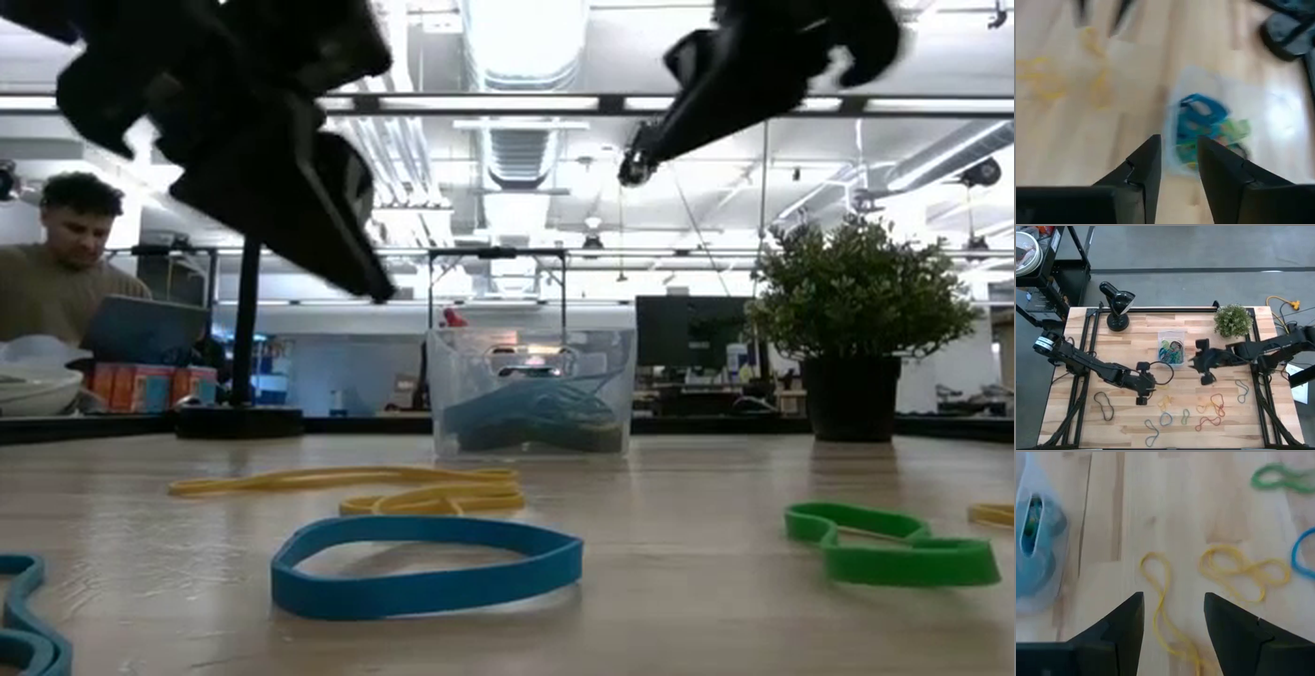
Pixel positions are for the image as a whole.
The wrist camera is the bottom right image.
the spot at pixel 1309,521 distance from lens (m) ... 0.21
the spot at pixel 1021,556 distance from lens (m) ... 0.14
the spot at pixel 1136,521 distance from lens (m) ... 0.22
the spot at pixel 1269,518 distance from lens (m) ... 0.21
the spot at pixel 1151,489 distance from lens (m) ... 0.24
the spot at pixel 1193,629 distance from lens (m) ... 0.18
